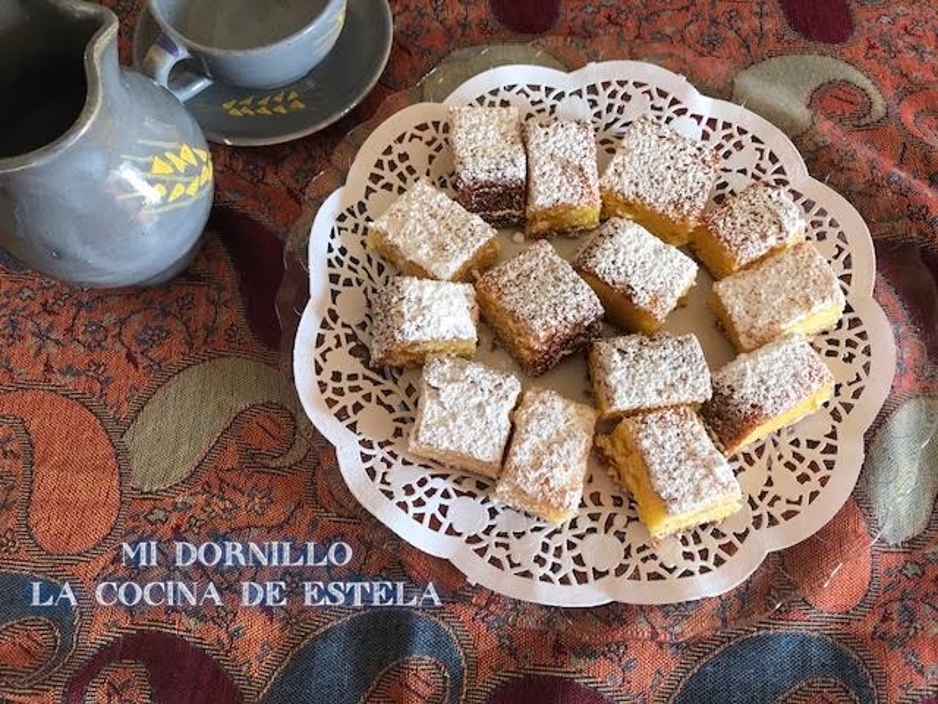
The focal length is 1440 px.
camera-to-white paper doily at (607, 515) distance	68.9 centimeters
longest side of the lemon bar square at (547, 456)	5.9 centimeters
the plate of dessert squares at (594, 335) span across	28.8 centimeters
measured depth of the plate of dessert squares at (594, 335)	71.6 centimeters
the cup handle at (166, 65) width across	2.0 centimeters
